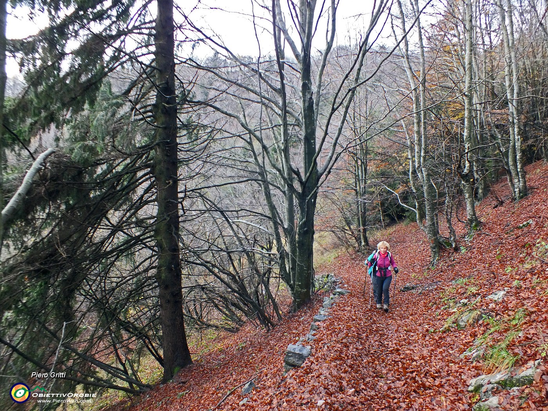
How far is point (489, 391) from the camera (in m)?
3.336
